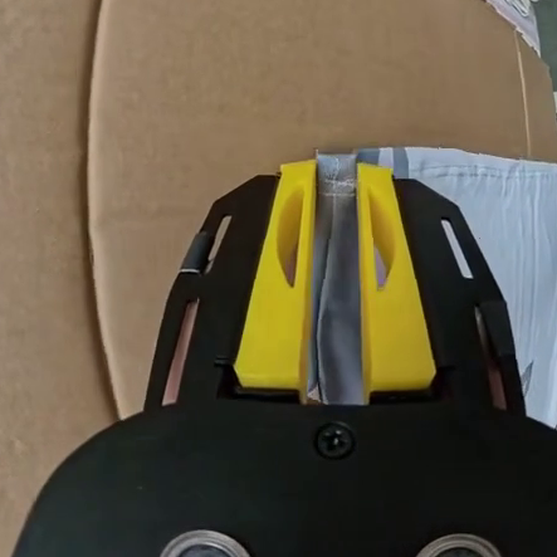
Hey, which is nearer the camera, point 355,130 or point 172,229? Reply in plain English.
Point 172,229 is the nearer one.
farther from camera: point 190,18 than point 369,115? Write 1 for yes and 0 for no.
0
depth from camera for point 118,263
Reply in plain English.
Close to 168mm.
Need depth of point 5,116 from the camera. Reply in plain English.
Roughly 124mm.
Tell me how far into the scene point 279,123 sits, measured from the camera. Reply in plain English.
Approximately 200mm.
how far is it point 5,116 to point 355,130
Reply in plain English.
218mm or so.
